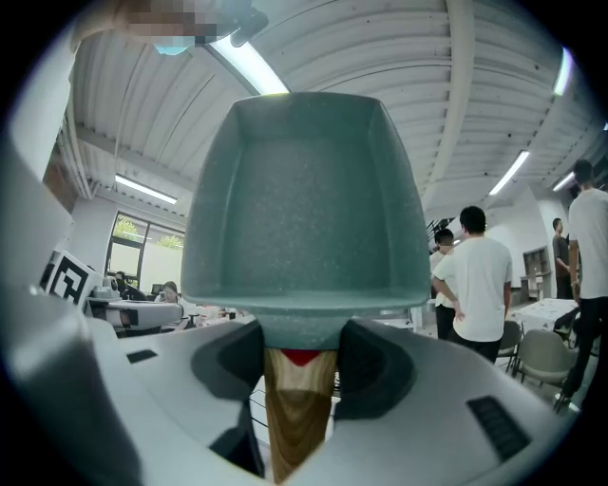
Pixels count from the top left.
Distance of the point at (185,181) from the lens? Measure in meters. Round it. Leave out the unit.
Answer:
2.1
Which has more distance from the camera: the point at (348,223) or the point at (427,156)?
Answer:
point at (427,156)
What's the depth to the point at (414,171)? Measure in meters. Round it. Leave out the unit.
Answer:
2.0
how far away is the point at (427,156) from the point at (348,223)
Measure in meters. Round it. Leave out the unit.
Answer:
2.7
